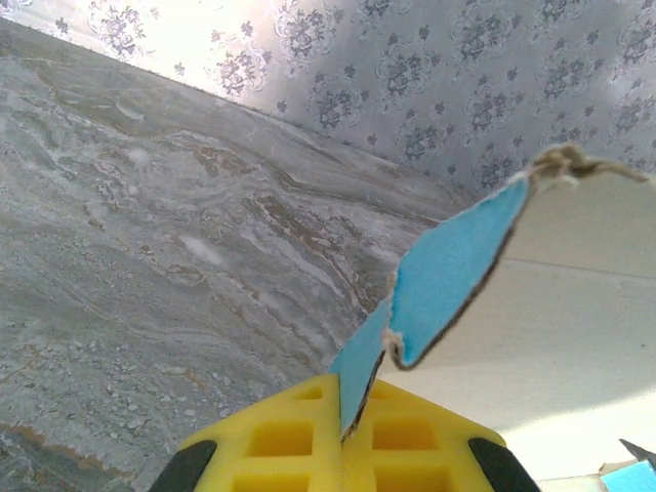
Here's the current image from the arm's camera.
which one closer to camera, the surface at x=327, y=316 or the surface at x=122, y=70?
Answer:
Closer: the surface at x=327, y=316
If you stretched a string from the surface at x=259, y=413 straight to the surface at x=547, y=21, how long would it be? [meters]
Answer:
About 0.505m apart.
Range to the surface at x=547, y=21? [meters]
Answer:
The camera is 0.423m from the surface at x=547, y=21.
